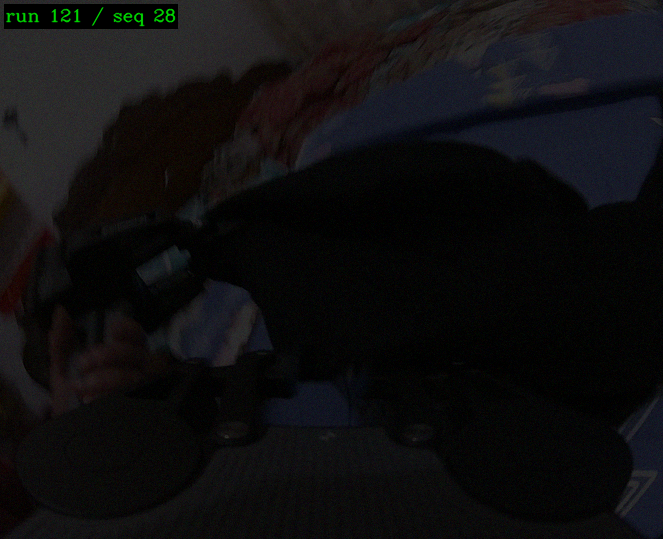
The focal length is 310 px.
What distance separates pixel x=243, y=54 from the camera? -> 105.7cm.
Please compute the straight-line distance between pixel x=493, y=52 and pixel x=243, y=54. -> 108.6cm.
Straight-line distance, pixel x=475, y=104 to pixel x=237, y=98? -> 95.2cm.
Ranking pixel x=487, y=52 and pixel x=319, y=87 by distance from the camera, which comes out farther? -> Pixel x=319, y=87.
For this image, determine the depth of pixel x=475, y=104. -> 38.1cm.
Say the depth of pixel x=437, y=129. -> 45.0cm.
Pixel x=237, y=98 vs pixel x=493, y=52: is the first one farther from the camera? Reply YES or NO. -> YES.
